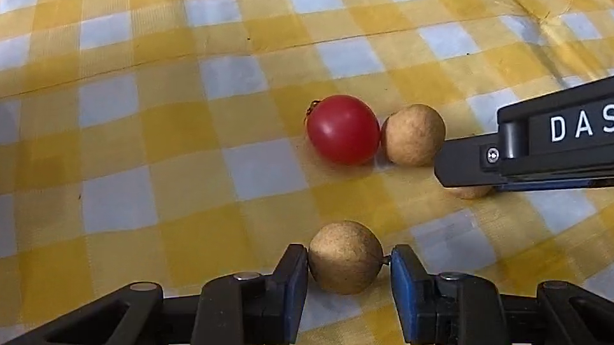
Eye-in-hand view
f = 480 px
The breadth of the cherry tomato at (343,130) is about 1.2 inches.
Looking through the camera, the tan round fruit at (346,254) is about 5.8 inches away.
The segment joining the tan round fruit at (346,254) and the cherry tomato at (343,130) has a length of 2.4 inches.
